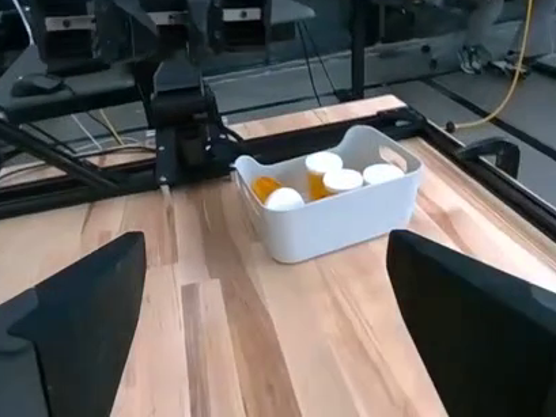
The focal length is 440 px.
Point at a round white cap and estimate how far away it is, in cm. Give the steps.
Location: (379, 173)
Opposite edges: (363, 177), (398, 168)
Span in pixels = √((398 − 363)² + (177 − 168)²) = 36 px
True span ≈ 4.2 cm
Depth = focal length × true span / span in pixels = 440 × 4.2 / 36 = 51.3 cm
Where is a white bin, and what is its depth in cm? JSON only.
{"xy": [340, 220], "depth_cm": 47.6}
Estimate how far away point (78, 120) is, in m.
1.015
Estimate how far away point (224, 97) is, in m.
3.224
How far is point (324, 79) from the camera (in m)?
3.286
